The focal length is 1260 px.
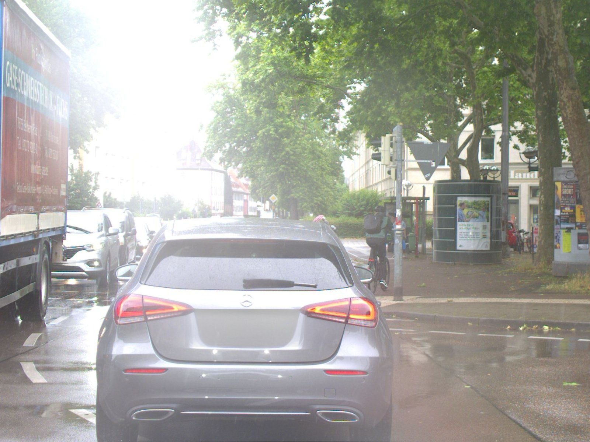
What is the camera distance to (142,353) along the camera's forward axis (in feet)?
22.7

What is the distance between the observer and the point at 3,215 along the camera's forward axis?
13.1 meters

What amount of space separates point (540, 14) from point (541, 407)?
24347mm

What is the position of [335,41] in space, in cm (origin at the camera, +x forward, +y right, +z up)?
(5199, 168, 735)

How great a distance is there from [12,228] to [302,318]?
22.9 feet

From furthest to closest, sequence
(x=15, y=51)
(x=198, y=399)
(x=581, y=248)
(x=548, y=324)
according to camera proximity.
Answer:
1. (x=581, y=248)
2. (x=548, y=324)
3. (x=15, y=51)
4. (x=198, y=399)

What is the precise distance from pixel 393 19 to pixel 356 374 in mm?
36614

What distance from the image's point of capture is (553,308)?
21.7 m

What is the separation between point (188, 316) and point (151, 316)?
21 centimetres

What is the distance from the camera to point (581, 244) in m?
31.4

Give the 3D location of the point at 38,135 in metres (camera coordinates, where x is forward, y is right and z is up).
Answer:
(15.05, -3.07, 1.01)

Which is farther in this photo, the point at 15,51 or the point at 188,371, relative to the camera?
the point at 15,51

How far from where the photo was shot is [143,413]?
6.86 metres

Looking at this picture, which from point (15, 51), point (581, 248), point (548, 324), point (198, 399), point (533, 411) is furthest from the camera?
point (581, 248)

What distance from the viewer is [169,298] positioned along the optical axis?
694 centimetres

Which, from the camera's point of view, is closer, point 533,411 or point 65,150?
point 533,411

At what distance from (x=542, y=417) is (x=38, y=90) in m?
6.58

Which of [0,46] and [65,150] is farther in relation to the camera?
[65,150]

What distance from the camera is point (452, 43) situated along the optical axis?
4625 centimetres

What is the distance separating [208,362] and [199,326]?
0.68 feet

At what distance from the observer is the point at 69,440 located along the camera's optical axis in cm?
684

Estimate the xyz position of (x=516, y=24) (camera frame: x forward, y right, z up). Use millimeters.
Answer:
(39210, 6867, 6045)

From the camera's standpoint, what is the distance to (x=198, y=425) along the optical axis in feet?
22.5
